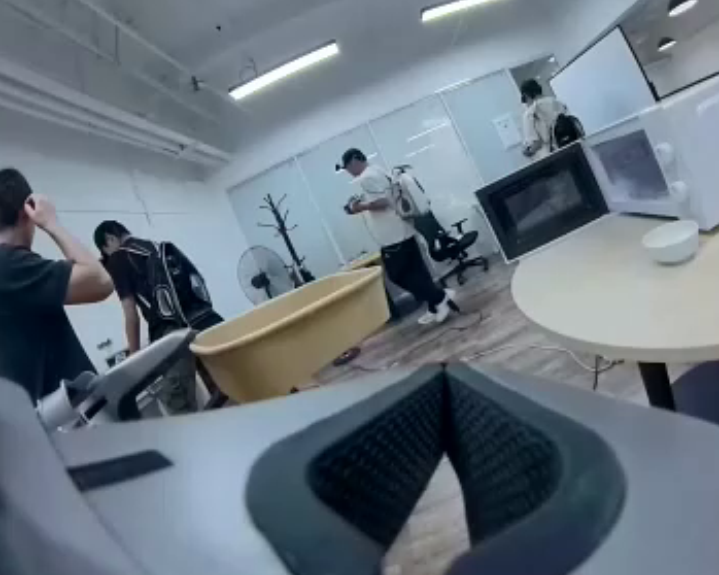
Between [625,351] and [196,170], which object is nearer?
[625,351]

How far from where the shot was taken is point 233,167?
4.168m

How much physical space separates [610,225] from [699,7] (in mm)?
4267

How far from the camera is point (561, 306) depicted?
48.4 centimetres

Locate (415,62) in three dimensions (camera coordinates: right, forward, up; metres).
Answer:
(0.616, 3.517, 3.050)

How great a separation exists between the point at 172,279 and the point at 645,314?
2156 millimetres

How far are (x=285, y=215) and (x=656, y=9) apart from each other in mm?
5447

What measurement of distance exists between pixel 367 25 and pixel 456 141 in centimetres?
192.4

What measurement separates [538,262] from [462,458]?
74.8 centimetres

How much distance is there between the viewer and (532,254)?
0.790 m

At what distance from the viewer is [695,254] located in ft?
1.023

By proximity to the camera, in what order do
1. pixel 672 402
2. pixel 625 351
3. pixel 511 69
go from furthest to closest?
1. pixel 511 69
2. pixel 672 402
3. pixel 625 351

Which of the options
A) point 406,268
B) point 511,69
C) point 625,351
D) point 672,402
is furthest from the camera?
point 511,69

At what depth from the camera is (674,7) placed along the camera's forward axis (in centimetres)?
141.8

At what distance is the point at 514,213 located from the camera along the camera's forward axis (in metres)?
0.787

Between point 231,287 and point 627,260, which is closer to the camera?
point 627,260

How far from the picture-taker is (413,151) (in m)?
3.833

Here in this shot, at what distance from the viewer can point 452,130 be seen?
3.669 meters

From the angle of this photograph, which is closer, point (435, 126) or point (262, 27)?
point (262, 27)

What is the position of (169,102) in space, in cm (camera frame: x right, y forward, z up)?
(-235.6, 316.6, 196.2)

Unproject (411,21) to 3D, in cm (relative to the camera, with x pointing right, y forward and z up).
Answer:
(46.1, 301.8, 333.2)

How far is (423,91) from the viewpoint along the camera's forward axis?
359.2 centimetres

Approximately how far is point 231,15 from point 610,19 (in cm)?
445.9
